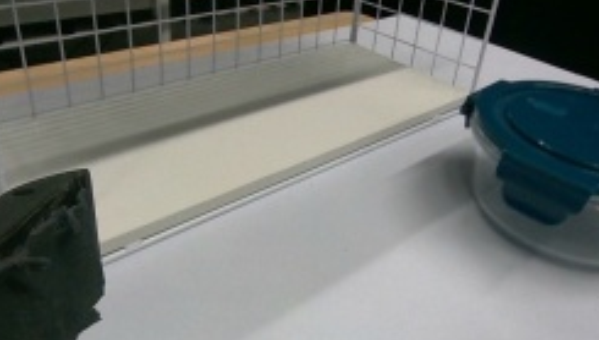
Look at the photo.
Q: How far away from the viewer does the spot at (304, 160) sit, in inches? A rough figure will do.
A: 14 inches.
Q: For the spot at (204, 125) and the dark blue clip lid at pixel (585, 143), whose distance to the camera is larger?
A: The spot at (204, 125).
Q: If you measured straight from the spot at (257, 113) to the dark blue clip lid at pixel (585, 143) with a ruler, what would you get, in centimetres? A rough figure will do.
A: 23 centimetres.
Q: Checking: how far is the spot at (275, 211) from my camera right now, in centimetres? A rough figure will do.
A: 33 centimetres.
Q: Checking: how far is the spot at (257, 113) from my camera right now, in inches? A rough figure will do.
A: 16 inches.
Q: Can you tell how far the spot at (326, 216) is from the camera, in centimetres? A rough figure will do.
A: 33 centimetres.
